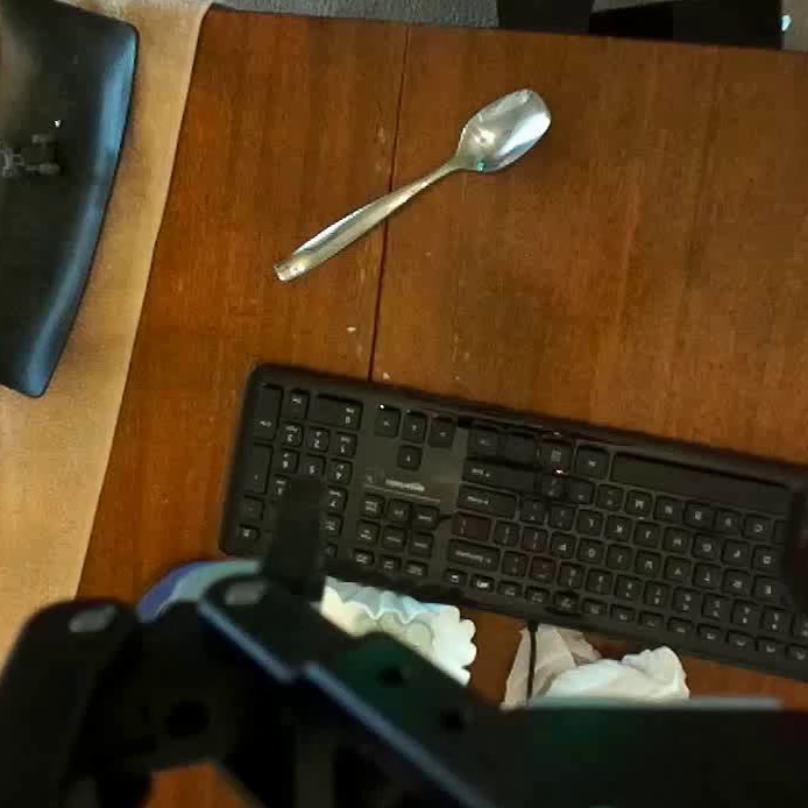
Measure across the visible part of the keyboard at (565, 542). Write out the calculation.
Physical size ≈ 13.6 cm
Edges: (548, 623), (590, 427)
Size in the image = √((590 − 548)² + (623 − 427)²) = 200 px
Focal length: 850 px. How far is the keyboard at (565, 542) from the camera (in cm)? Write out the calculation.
Depth = focal length × physical size ÷ size in the image = 850 × 13.6 ÷ 200 = 57.8 cm
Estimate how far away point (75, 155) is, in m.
0.583
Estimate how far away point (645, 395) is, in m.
0.568
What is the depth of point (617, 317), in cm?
56.3
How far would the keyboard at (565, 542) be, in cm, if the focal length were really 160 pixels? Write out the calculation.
Depth = focal length × physical size ÷ size in the image = 160 × 13.6 ÷ 200 = 10.9 cm
